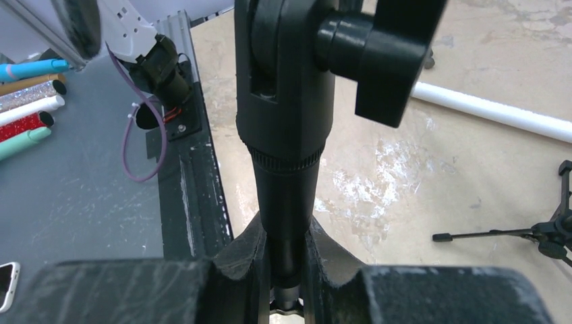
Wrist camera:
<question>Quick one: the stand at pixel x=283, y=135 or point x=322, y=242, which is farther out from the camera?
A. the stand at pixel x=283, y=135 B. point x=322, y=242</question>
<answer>B.</answer>
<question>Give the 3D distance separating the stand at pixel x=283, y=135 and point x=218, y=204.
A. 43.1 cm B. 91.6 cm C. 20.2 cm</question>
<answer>A.</answer>
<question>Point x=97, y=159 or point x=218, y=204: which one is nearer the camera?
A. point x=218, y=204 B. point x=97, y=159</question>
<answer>A.</answer>
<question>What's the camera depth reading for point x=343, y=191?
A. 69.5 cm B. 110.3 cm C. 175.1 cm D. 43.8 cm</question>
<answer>D.</answer>
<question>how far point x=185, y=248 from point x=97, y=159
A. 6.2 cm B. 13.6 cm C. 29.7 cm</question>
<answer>C.</answer>
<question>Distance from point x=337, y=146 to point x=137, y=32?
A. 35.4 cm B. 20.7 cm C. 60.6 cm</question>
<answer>A.</answer>
